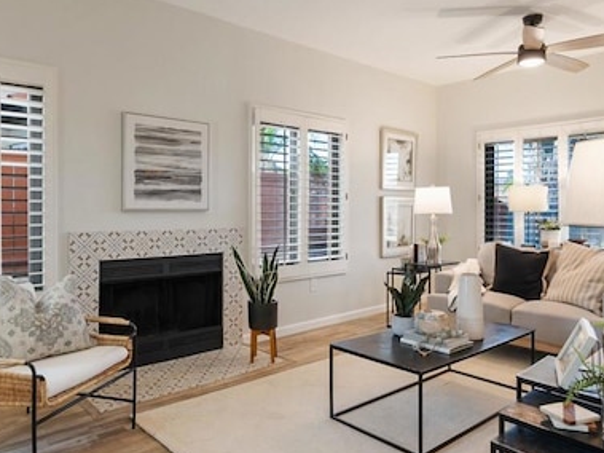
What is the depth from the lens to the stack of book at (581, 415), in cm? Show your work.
Edge pixels: (539, 410), (600, 418)
Actual span parallel to the image plane ~ 18.7 cm
Span in pixels = sqrt((600 - 539)**2 + (418 - 410)**2) = 62 px
Focal length ~ 490 px
Depth = focal length * actual span / span in pixels = 490 * 18.7 / 62 = 147.8 cm
